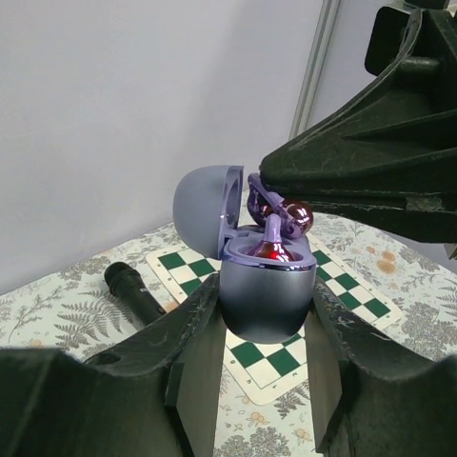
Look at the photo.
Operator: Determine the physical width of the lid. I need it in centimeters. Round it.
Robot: 2 cm
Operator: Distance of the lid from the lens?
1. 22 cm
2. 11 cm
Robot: 2.
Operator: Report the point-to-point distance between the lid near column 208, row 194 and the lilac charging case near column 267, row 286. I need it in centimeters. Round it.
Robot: 3 cm
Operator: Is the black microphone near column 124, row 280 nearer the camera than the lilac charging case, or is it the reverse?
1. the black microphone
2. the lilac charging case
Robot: 2.
